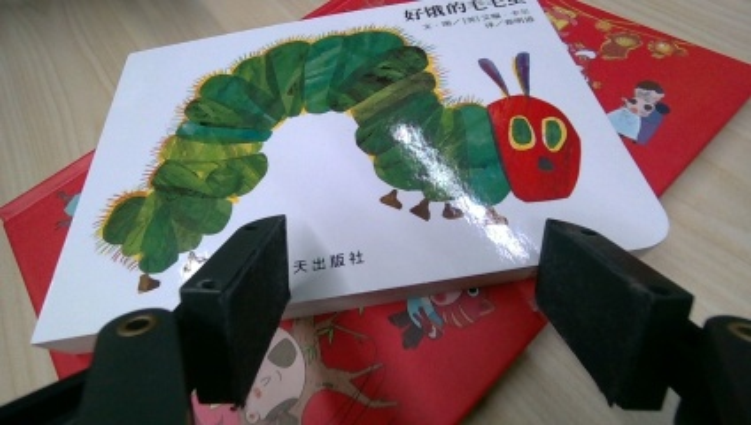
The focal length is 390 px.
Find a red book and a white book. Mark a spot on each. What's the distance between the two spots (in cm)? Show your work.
Red book: at (709, 87), depth ~ 13.7 cm
White book: at (355, 151), depth ~ 12.3 cm
Offset across the image ~ 12.8 cm
Depth offset = 13.7 - 12.3 = 1.4 cm
Total distance = sqrt(offset across the image**2 + depth offset**2) = sqrt(12.8**2 + 1.4**2) = 12.9 cm
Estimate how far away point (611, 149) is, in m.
0.116
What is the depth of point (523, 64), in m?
0.136
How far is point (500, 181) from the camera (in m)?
0.113
